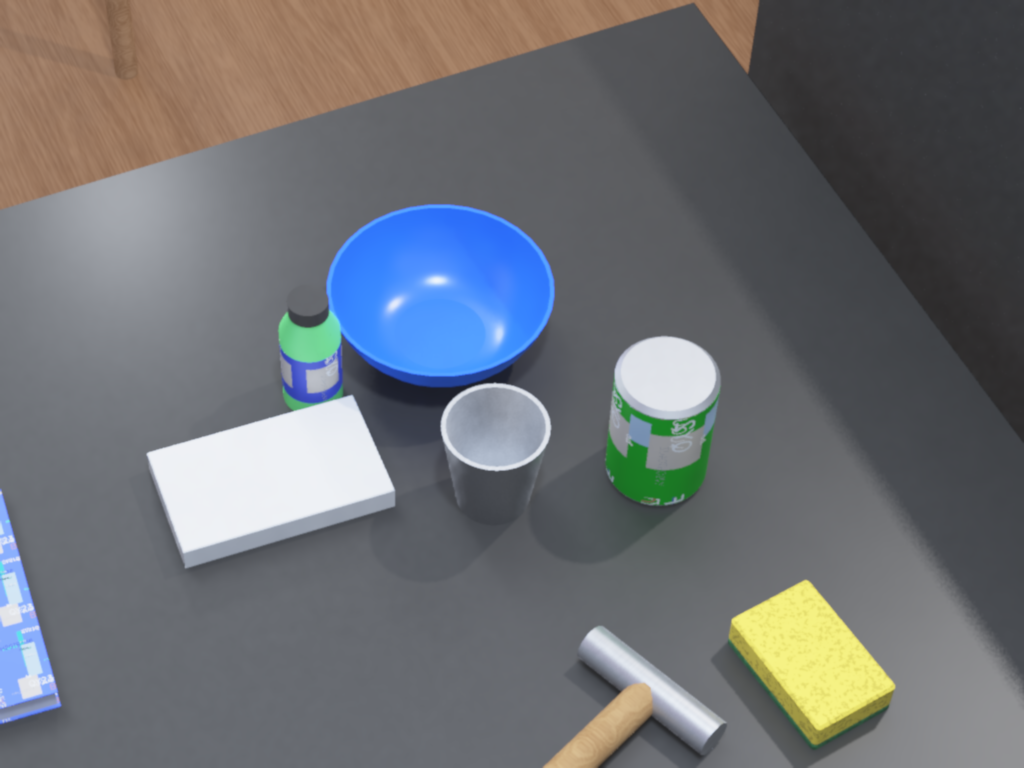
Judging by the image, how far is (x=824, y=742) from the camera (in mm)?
1534

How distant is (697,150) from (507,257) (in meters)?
0.222

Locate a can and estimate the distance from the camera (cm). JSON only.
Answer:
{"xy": [662, 420], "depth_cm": 157.5}

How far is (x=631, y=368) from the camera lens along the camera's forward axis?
1595 mm

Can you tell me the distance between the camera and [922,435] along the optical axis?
1.706m

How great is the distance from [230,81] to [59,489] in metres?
1.207

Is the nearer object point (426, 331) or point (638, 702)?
point (638, 702)

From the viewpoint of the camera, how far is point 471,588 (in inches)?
63.30

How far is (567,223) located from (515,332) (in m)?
0.135

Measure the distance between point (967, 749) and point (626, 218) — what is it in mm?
525

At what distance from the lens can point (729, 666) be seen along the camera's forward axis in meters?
1.574

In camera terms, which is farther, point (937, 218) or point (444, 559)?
point (937, 218)

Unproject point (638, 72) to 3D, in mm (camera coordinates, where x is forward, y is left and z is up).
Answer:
(1940, -107, 264)

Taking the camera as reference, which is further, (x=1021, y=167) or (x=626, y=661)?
(x=1021, y=167)

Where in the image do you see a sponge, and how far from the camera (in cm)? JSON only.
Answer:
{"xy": [810, 664], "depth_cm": 154.3}

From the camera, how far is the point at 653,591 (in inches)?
63.43

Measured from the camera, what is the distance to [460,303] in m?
1.767

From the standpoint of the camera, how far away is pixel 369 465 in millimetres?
1646

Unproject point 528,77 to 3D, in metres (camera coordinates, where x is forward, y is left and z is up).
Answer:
(1.932, -0.014, 0.258)
